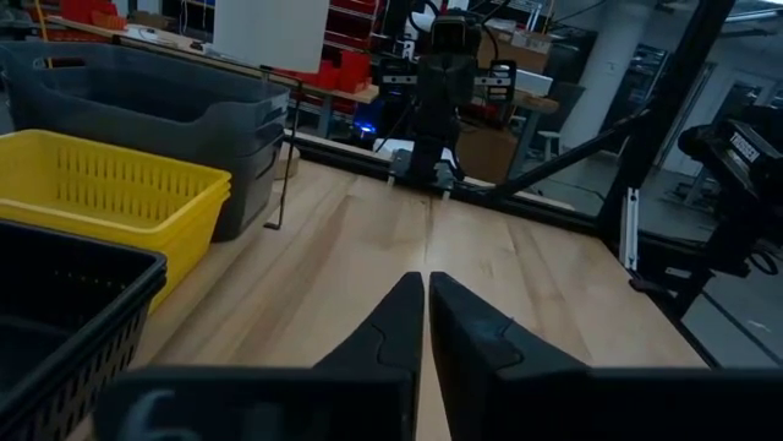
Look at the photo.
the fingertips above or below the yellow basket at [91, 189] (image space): below
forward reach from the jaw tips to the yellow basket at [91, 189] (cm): 22
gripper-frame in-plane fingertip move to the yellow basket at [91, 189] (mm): 262 to the left and 28 down
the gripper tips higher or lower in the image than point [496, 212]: lower
